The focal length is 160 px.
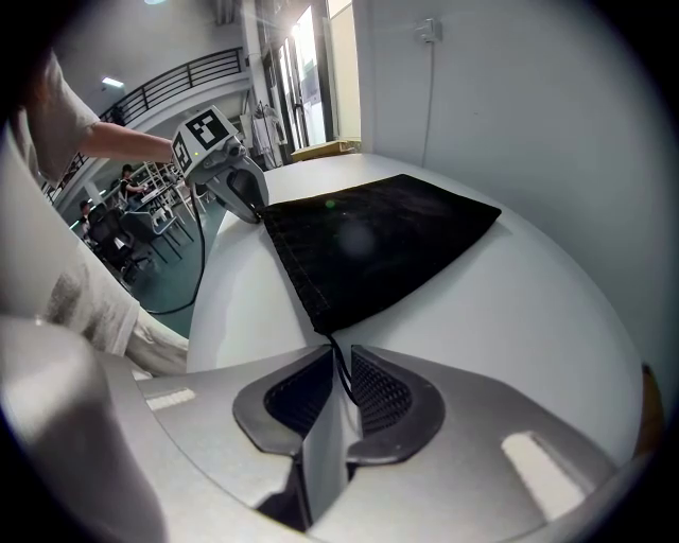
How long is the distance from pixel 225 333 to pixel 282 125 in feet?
12.975

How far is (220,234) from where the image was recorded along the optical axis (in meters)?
0.257

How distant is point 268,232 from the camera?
0.219 metres

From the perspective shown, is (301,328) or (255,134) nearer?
(301,328)

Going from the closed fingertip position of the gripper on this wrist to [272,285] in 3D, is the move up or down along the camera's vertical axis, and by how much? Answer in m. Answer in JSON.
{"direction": "up", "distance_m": 0.032}

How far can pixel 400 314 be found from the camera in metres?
0.130

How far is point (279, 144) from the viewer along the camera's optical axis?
2.831m

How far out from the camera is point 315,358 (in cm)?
8.9

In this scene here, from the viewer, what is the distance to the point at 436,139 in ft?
1.371

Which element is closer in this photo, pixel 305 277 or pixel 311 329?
pixel 311 329

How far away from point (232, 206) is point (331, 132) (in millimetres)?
1820

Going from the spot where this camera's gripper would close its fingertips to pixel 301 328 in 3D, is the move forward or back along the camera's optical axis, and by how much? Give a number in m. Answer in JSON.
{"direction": "forward", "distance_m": 0.023}

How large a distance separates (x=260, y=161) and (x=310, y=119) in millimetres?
1875

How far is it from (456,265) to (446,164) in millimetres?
509

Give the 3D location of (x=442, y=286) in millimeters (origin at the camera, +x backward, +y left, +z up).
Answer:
(-144, -104, -20)

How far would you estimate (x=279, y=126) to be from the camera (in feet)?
8.230

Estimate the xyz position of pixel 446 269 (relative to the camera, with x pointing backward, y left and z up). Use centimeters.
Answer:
(-15.8, -11.8, -0.4)

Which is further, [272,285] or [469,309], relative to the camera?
[272,285]

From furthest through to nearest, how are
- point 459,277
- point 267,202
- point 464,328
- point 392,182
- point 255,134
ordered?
point 255,134 > point 392,182 > point 267,202 > point 459,277 > point 464,328

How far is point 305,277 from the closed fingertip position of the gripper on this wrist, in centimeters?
7.2

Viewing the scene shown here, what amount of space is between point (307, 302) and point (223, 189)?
0.229 meters

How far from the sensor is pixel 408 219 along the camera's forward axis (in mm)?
221

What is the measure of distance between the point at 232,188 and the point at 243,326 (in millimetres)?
222

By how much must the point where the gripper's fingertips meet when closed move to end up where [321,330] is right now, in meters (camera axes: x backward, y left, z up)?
(-0.017, 0.007, 0.001)

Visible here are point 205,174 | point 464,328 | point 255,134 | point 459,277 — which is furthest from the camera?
point 255,134

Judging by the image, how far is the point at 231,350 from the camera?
0.382 feet

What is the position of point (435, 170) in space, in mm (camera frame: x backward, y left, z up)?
(-486, -355, 358)
